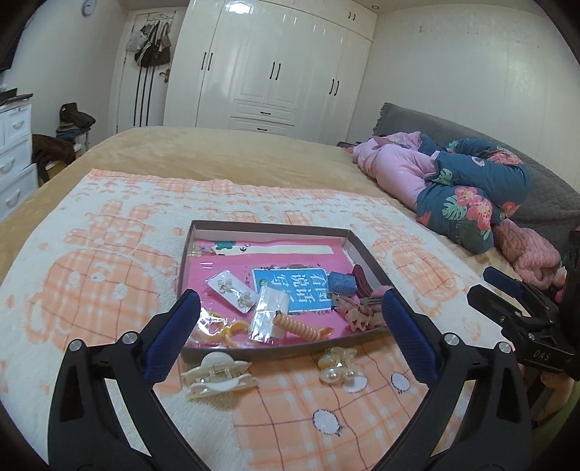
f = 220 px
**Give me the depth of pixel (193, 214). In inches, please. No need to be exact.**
Pixel (193, 214) sits about 16 inches away.

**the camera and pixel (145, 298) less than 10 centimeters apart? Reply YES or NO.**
NO.

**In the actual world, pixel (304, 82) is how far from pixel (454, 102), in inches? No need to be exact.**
Close to 67 inches.

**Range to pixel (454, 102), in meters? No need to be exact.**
It's about 1.31 meters away.

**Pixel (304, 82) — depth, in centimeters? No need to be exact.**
It's roughly 226 centimeters from the lens.

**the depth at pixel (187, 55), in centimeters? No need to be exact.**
I'd estimate 167 centimeters.

